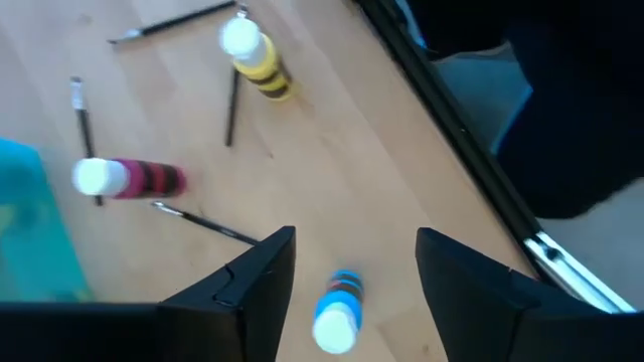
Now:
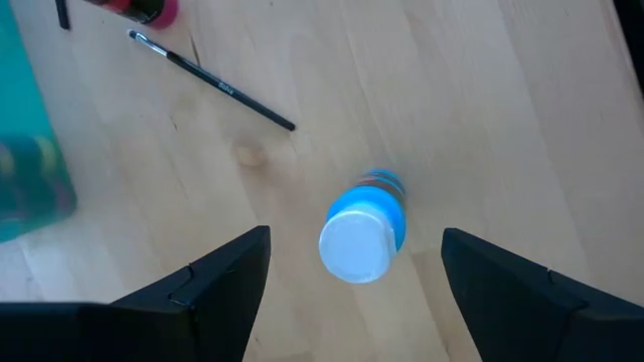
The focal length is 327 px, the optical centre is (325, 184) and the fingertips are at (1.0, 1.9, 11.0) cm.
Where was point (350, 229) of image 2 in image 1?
[330, 322]
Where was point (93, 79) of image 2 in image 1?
[122, 239]
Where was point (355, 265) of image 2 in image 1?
[335, 343]
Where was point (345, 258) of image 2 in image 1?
[330, 340]
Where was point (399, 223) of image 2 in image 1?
[358, 312]
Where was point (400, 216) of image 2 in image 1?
[358, 308]
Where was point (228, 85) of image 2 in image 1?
[229, 230]
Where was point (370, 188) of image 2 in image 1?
[339, 292]
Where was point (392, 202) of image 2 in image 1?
[353, 300]
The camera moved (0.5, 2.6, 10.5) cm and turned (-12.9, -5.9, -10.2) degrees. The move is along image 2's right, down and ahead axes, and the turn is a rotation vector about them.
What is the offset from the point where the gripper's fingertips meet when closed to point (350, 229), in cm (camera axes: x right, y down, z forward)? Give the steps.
Same point in image 1: (330, 322)
Lens distortion: small, but the shift is too small to rely on once the turn is undone
Estimated depth: about 11.7 cm
Right of the camera = (x - centre x) * depth / focal length = (350 - 325) * 11.7 / 327 = 0.9 cm
Down from the camera = (y - centre y) * depth / focal length = (229 - 184) * 11.7 / 327 = 1.6 cm
From the fingertips = (right, down, depth) - fingertips = (0.9, 1.6, 11.7) - (1.0, 1.9, 11.0) = (-0.1, -0.3, 0.7) cm
Between the fingers? maybe
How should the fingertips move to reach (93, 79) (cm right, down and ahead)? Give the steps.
Same point in image 1: (122, 239)
Lens distortion: small
With the camera's turn undone = (122, 239) rotated by (12.9, 5.9, 10.2) degrees = (166, 132)
Parallax in x = 166 - 93 = 73 px
Pixels from centre = 166 - 325 = -159 px
Depth = (focal length * move right - pixels from centre * move ahead) / parallax = (327 * 0.5 - (-159) * 10.5) / 73 = (163.5 - (-1669.5)) / 73 = 1833 / 73 = 25.1 cm
Right of the camera: about -18.1 cm
Down from the camera: about -8.1 cm
From the fingertips = (right, down, depth) - fingertips = (-18.1, -8.1, 25.1) - (1.0, 1.9, 11.0) = (-19.1, -10.0, 14.1) cm
Between the fingers? no
